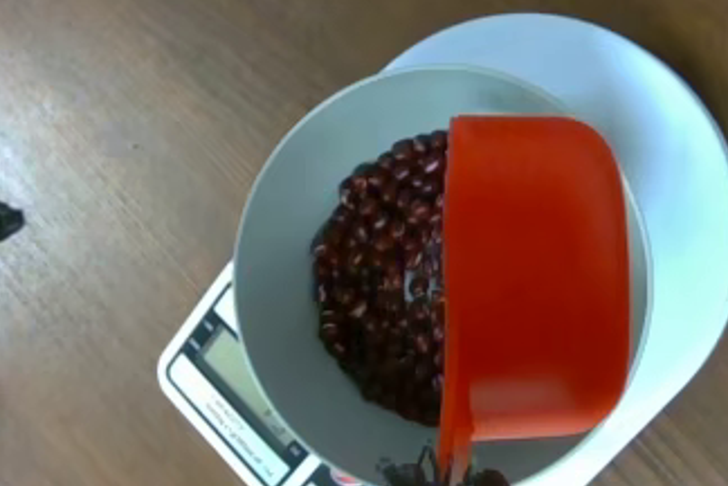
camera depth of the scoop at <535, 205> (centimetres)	13
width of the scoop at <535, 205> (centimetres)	3
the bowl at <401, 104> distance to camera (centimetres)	22
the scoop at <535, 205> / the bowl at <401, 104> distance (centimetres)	11
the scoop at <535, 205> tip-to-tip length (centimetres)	6
